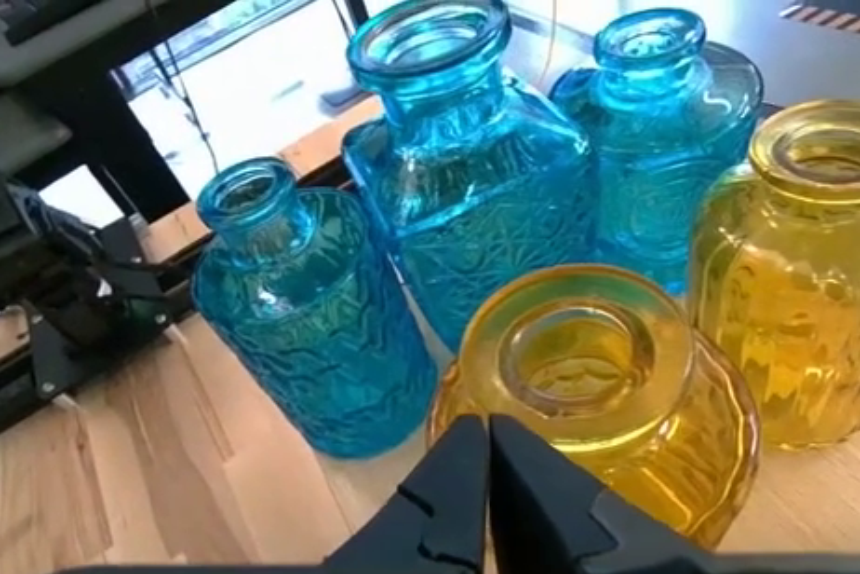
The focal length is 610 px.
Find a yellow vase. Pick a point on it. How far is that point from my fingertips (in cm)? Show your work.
Where the fingertips would meet: at (486, 436), depth ≈ 10.9 cm
Yellow vase: at (589, 362), depth ≈ 12.5 cm
Ahead = object depth - fingertip depth = 12.5 - 10.9 = 1.6 cm
Right of the fingertips ≈ 2.3 cm
Down from the fingertips ≈ -1.3 cm
Total distance = √(ahead² + right² + down²) = √(1.6² + 2.3² + (-1.3)²) = 3.1 cm
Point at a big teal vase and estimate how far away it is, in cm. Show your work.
Pixel: (473, 166)
Opposite edges: (370, 210), (547, 100)
Span in the image = √((547 - 370)² + (210 - 100)²) = 208 px
Real span ≈ 6.2 cm
Depth = focal length · real span / span in the image = 610 · 6.2 / 208 = 18.2 cm
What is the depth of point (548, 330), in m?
0.126
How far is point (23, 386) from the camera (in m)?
0.521
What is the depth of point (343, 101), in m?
2.646
